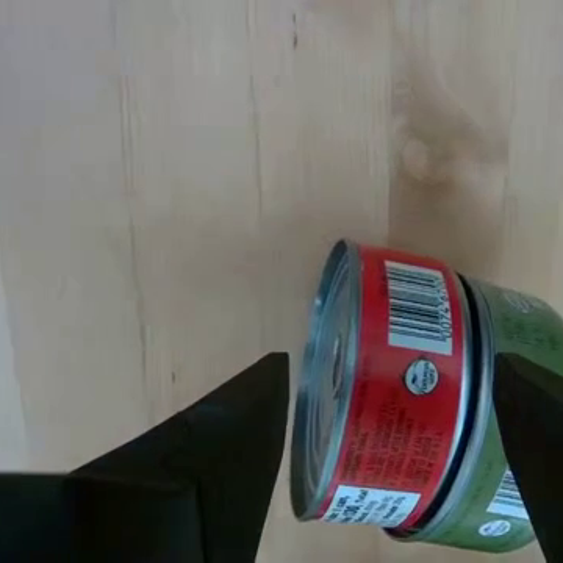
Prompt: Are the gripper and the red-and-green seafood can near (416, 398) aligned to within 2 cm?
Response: yes

